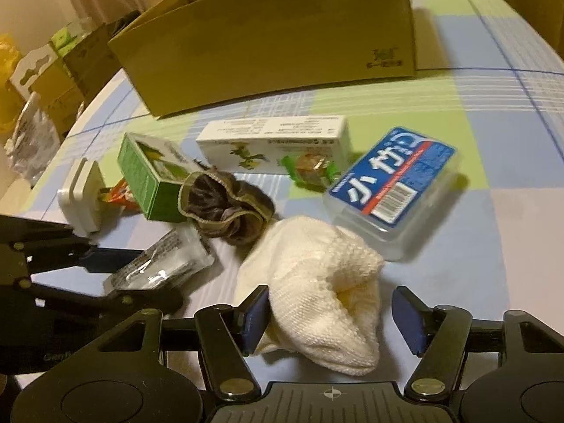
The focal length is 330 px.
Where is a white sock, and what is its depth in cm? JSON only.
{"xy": [319, 297], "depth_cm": 11.6}
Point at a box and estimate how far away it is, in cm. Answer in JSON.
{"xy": [280, 26], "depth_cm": 27.0}
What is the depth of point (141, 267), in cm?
19.7
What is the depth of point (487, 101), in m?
0.268
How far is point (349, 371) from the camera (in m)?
0.119
